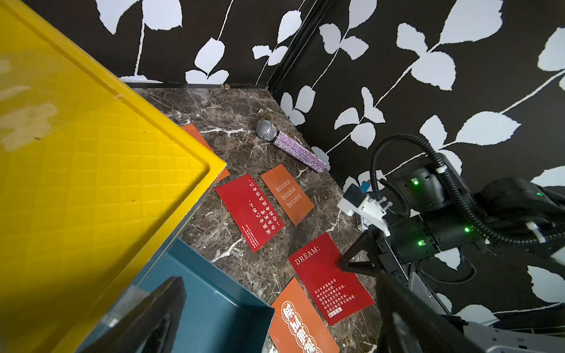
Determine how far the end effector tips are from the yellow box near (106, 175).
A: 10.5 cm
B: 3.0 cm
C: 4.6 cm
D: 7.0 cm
A

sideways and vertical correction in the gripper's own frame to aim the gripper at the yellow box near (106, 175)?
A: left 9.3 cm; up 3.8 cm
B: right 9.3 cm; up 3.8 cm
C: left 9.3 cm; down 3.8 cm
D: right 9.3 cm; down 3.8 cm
A

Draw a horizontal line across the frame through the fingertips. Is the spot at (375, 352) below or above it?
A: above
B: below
B

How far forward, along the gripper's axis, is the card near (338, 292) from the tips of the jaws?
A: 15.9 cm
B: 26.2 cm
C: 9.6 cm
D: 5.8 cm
A

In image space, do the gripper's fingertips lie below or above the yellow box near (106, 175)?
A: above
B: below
B

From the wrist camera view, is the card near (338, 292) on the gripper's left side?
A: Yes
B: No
B

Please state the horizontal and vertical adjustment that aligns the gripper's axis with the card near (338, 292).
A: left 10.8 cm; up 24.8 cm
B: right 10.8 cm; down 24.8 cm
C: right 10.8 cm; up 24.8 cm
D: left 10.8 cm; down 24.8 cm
B

